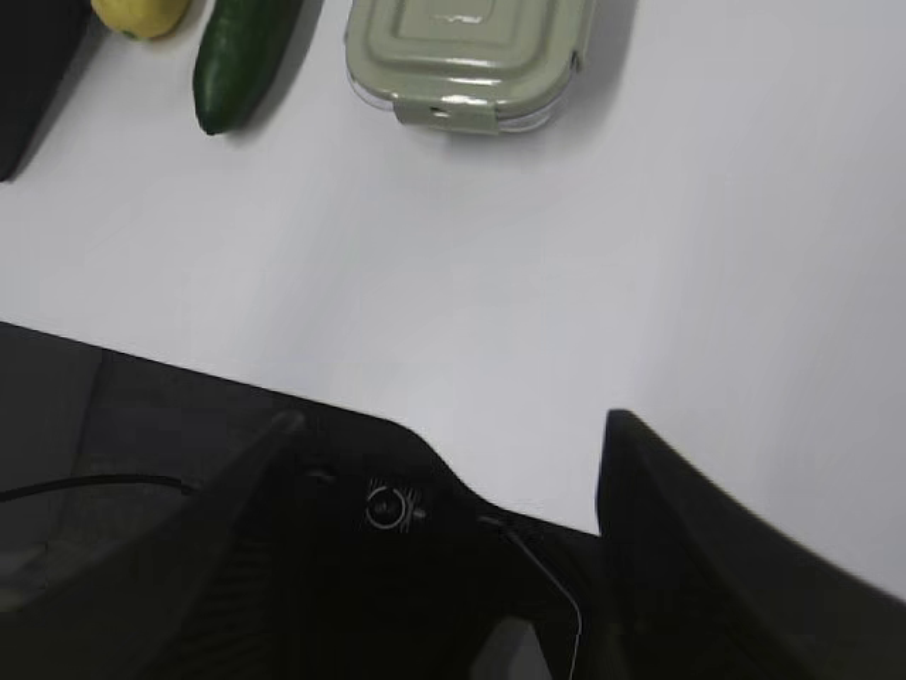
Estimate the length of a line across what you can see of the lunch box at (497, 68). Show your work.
True size ≈ 9.9 cm
Endpoints: (347, 68), (579, 68)
Size in the image = 579 - 347 = 232 px
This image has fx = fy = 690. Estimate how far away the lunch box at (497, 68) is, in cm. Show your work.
Depth = focal length · true size / size in the image = 690 · 9.9 / 232 = 29.4 cm
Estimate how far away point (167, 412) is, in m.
1.22
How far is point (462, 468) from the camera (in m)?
0.32
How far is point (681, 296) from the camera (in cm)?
30.8
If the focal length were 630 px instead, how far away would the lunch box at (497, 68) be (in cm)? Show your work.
Depth = focal length · true size / size in the image = 630 · 9.9 / 232 = 26.9 cm
